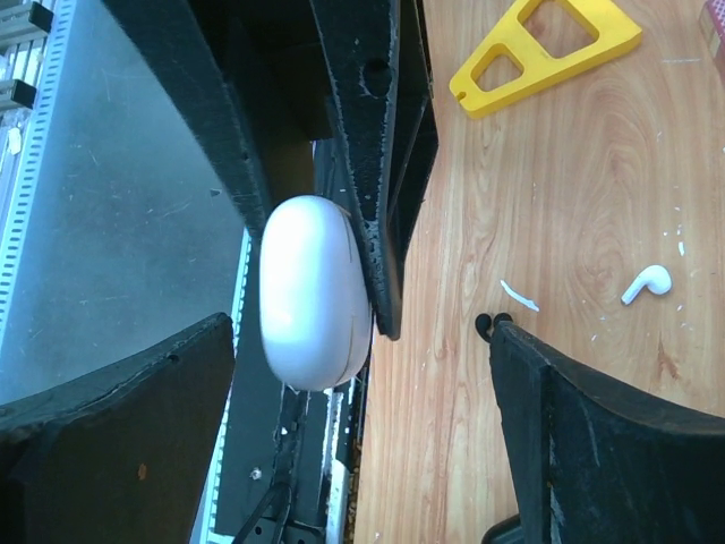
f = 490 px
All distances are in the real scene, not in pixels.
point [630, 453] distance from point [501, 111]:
351 mm
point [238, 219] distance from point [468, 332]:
241 mm
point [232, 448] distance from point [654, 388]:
326 mm
